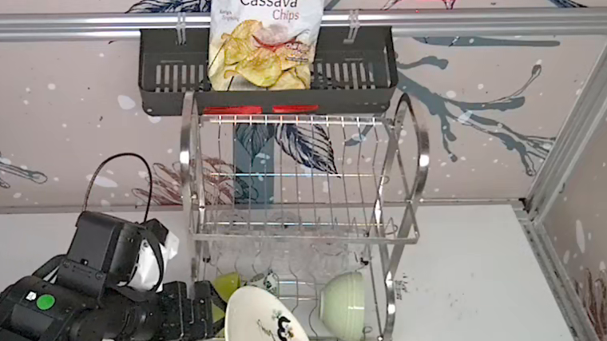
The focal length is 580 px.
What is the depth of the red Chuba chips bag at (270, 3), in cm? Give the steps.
True size ≈ 17.1 cm
Endpoints: (212, 3), (327, 3)
Size in the image = 327 - 212 = 115 px
Distance from the camera = focal length * true size / size in the image = 580 * 17.1 / 115 = 86.2 cm
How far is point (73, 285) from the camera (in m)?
0.557
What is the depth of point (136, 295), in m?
0.620
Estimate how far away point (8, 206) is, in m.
1.269
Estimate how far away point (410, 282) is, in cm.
111.3
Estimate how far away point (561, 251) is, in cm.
119.4
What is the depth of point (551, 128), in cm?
113.6
